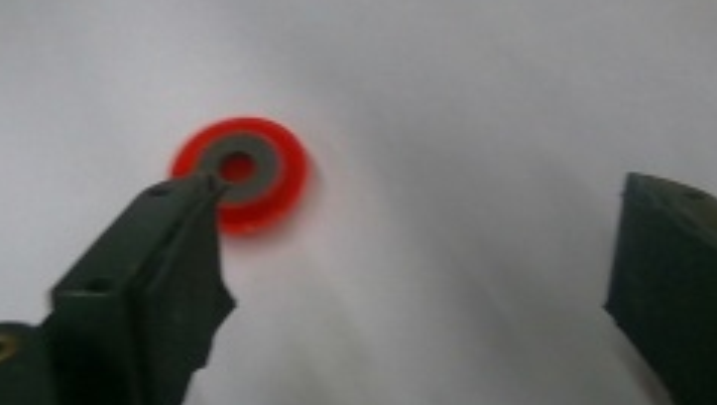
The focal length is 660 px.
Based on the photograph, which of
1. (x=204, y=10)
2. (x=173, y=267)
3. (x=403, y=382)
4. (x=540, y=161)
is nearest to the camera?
(x=173, y=267)

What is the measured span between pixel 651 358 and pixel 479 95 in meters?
0.079

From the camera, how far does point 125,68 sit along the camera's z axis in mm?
161

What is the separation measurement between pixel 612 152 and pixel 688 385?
72 mm

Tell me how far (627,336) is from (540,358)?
16 millimetres

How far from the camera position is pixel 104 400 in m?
0.069

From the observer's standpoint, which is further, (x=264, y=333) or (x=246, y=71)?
(x=246, y=71)

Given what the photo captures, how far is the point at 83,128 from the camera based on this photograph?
0.152m

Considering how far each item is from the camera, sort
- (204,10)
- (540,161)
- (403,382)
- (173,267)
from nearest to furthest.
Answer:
1. (173,267)
2. (403,382)
3. (540,161)
4. (204,10)

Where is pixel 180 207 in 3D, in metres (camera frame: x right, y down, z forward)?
(-0.023, 0.001, 0.087)

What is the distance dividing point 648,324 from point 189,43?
0.124 m

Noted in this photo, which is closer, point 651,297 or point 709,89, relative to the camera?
point 651,297

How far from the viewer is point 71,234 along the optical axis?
13.7 centimetres

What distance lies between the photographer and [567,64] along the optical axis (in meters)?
0.158

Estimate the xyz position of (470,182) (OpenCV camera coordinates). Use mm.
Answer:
(24, -4, 141)

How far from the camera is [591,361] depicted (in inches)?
4.72

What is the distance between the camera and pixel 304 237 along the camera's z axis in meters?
0.135

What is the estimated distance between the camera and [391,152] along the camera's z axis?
14.6cm

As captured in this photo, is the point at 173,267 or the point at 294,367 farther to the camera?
the point at 294,367

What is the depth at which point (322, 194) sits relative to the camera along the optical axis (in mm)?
141

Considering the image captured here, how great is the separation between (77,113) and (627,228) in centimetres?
12.2

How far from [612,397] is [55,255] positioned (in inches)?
4.37

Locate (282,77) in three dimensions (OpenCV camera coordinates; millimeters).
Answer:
(-18, -30, 158)
